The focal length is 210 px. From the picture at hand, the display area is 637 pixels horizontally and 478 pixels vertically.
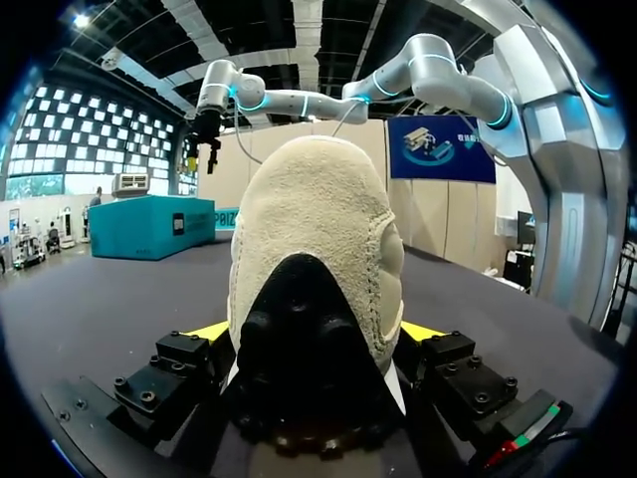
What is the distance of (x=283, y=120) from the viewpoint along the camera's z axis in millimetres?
5946

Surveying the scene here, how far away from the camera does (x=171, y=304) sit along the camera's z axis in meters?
0.189

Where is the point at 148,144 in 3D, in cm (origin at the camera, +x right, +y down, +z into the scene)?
(-517.5, -303.5, 438.7)

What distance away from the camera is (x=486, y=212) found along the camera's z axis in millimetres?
2030

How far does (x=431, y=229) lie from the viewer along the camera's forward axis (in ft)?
7.067

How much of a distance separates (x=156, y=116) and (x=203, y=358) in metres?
7.791

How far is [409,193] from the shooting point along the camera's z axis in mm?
2061

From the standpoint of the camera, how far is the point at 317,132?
2.137 metres

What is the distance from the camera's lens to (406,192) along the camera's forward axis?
2.068 m

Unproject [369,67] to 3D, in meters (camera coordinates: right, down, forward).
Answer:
(1.311, -4.379, 3.743)

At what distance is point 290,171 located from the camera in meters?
0.056

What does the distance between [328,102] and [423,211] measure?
1897 mm

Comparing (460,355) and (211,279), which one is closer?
(460,355)

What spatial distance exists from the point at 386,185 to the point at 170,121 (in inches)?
284.07

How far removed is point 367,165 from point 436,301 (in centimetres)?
21.8

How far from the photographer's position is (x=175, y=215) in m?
0.433

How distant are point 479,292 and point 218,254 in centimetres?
50.9

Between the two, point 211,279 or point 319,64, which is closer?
point 211,279

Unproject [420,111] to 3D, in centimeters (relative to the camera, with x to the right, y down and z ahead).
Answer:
(304.7, -389.8, 475.0)

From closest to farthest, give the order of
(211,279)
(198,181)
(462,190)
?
(211,279), (462,190), (198,181)

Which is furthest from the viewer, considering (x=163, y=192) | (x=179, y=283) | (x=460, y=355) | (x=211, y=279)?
(x=163, y=192)

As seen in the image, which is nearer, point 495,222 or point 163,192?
point 495,222

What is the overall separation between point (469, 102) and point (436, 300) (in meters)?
0.459
